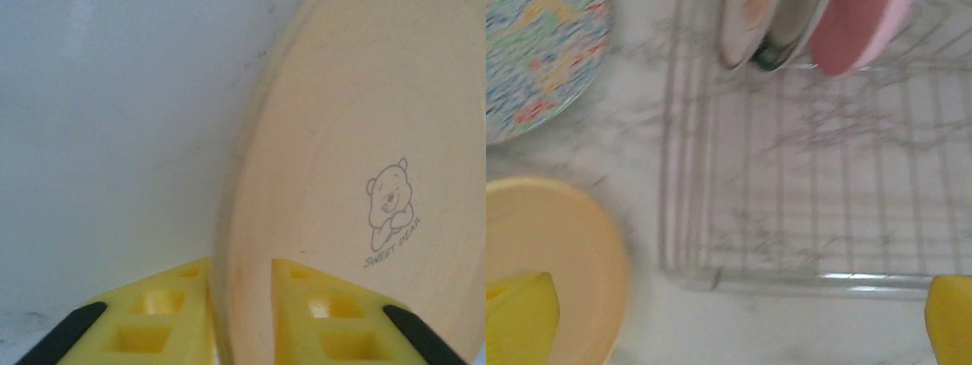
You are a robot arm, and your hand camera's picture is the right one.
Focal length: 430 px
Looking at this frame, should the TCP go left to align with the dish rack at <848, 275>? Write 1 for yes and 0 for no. 0
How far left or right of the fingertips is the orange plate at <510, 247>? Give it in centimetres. Left: 20.1cm
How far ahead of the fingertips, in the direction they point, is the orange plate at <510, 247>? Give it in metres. ~0.220m
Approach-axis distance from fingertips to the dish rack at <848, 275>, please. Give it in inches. ~8.7in
